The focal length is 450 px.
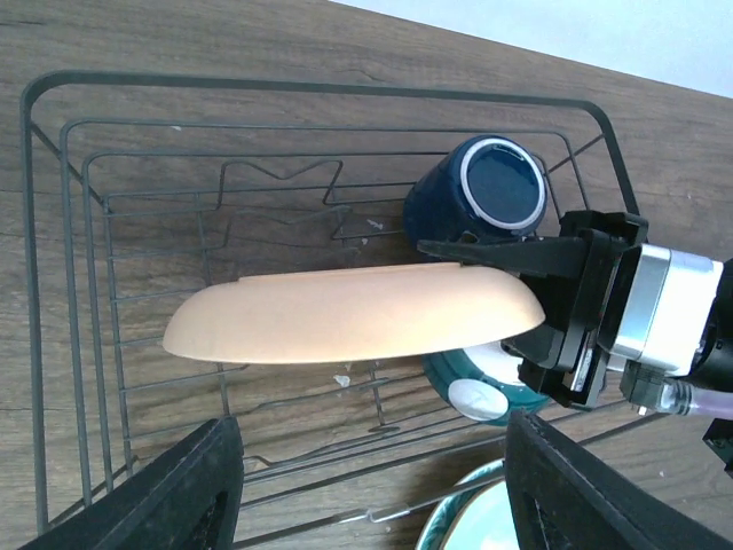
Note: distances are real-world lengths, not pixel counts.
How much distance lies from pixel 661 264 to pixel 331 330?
14.2cm

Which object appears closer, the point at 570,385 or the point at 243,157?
the point at 570,385

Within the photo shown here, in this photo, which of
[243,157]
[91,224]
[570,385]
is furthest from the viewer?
[243,157]

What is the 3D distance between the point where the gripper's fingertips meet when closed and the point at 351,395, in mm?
269

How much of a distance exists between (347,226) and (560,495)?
1.111 ft

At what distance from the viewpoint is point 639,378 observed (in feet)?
0.688

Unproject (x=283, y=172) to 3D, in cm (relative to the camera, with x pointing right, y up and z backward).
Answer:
(-7.5, 9.1, -38.6)

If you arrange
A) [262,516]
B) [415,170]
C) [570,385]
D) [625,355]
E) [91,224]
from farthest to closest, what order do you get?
1. [415,170]
2. [262,516]
3. [91,224]
4. [570,385]
5. [625,355]

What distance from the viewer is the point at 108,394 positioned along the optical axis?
0.993 feet

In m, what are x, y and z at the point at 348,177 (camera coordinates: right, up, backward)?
(-0.020, 0.092, -0.405)

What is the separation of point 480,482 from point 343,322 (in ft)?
0.809

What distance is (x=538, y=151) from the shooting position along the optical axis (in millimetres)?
491

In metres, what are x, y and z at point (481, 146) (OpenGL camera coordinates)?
(0.080, 0.096, -0.324)

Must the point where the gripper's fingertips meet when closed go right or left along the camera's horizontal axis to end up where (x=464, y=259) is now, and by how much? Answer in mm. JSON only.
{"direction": "right", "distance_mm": 45}

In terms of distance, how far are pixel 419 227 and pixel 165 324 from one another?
0.206 m

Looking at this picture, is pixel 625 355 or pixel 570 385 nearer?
pixel 625 355

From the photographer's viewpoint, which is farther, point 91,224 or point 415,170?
point 415,170

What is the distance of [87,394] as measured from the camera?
0.298 meters

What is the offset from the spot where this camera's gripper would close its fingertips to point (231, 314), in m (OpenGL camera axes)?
(-0.053, 0.021, -0.075)

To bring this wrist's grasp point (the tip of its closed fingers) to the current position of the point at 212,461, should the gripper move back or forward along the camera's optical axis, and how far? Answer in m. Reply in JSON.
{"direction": "back", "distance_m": 0.018}

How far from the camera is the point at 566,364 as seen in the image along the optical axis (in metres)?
0.216

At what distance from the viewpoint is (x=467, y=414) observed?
0.323m

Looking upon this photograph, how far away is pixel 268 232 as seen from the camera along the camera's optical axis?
1.208 feet

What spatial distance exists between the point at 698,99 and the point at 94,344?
2.523 ft

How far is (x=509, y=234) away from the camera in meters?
0.317

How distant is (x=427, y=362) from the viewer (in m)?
0.337

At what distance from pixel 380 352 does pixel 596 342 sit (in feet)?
0.391
